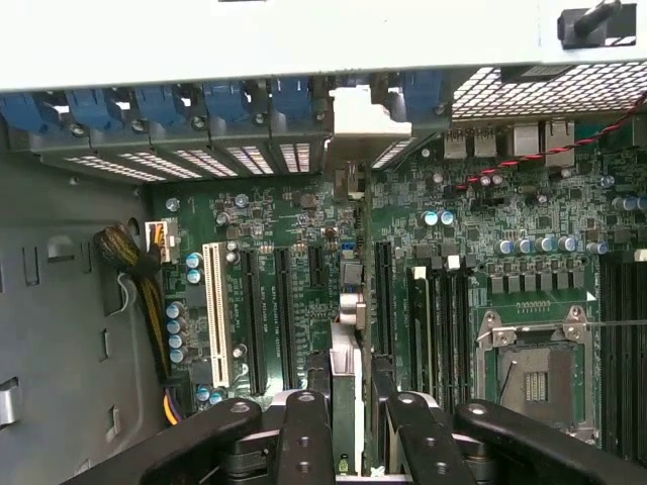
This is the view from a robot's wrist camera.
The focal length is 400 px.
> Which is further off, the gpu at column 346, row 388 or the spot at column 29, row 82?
The gpu at column 346, row 388.
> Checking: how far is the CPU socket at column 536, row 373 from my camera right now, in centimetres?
Roughly 25.3 cm.
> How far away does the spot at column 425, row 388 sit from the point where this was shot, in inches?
Roughly 9.8 in.
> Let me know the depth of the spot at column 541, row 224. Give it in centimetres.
Roughly 24.9 cm.
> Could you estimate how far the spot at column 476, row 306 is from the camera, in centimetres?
Roughly 25.0 cm.
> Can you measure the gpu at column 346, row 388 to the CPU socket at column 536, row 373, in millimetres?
Roughly 179 mm.
